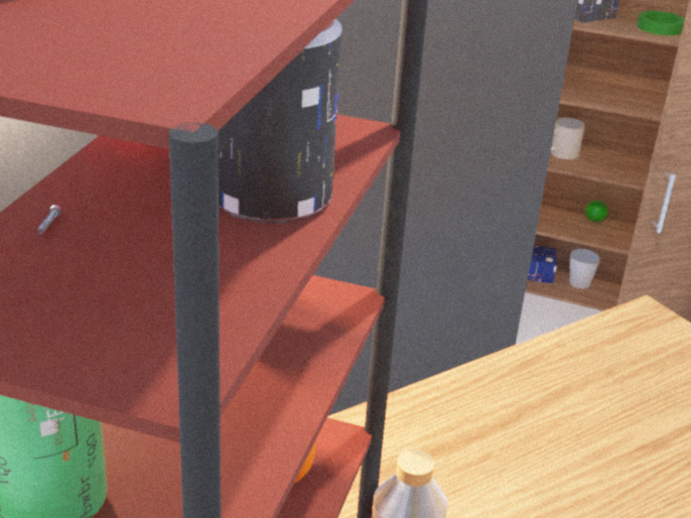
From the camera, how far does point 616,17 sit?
7.971 ft

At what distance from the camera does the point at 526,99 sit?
1.362 m

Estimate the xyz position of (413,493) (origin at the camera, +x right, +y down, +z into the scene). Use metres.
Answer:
(0.055, 0.189, 0.822)

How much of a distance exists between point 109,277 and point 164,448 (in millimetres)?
142

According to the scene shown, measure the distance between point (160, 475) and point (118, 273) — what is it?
0.457ft

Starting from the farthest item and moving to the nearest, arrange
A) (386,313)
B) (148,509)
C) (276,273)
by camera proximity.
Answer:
(386,313)
(148,509)
(276,273)

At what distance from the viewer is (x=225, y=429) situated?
2.092ft

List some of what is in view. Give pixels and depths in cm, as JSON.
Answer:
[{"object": "bottle", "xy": [408, 516], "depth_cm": 82.2}, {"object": "bolt", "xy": [49, 219], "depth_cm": 56.6}]

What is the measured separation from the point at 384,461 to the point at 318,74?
58.2 centimetres

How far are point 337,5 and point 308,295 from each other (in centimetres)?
31.6

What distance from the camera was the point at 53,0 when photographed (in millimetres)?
471

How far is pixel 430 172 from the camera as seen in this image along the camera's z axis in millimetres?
1325

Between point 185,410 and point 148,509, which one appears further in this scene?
point 148,509

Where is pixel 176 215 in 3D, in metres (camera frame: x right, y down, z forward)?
(-0.061, -0.016, 0.367)

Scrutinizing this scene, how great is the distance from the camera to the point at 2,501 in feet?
1.765

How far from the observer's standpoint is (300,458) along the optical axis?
2.034ft

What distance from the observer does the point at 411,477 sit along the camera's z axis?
0.815 m

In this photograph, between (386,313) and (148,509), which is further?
(386,313)
